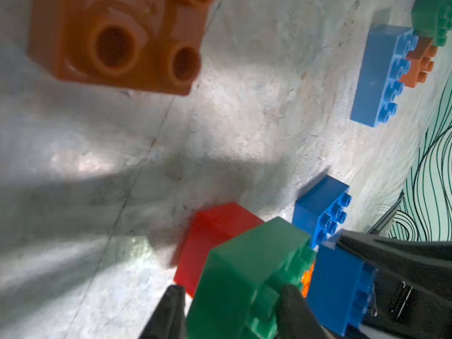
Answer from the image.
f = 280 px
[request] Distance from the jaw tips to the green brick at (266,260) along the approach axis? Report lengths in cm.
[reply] 0.8 cm
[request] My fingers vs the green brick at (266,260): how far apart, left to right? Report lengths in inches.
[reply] right by 0.5 in
